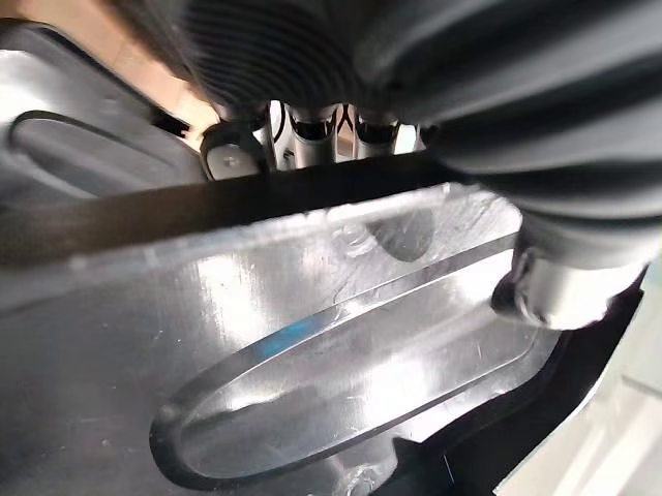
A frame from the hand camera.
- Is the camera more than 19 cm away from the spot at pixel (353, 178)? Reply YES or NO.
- NO
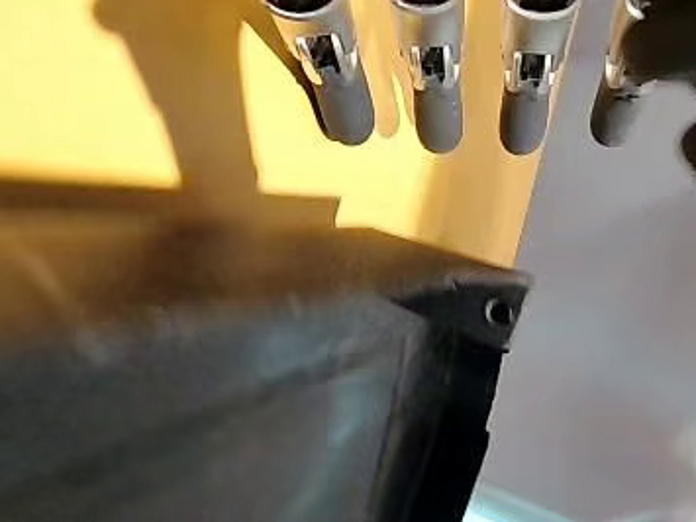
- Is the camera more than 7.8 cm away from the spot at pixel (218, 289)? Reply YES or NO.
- YES
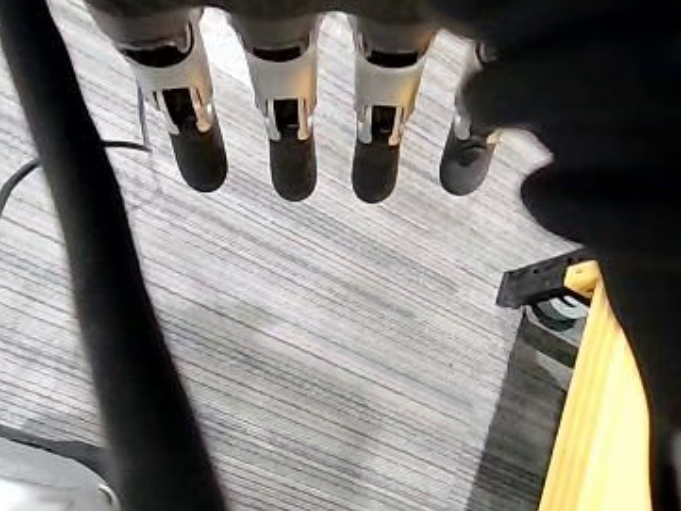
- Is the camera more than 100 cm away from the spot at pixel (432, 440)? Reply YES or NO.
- NO
